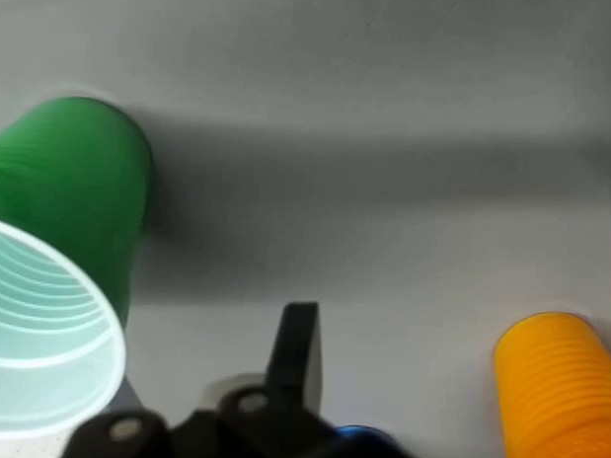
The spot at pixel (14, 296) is 66mm above the work surface.
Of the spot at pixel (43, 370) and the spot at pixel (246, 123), the spot at pixel (43, 370) is higher.
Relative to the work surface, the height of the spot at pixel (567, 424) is 83mm.
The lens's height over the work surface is 292mm.
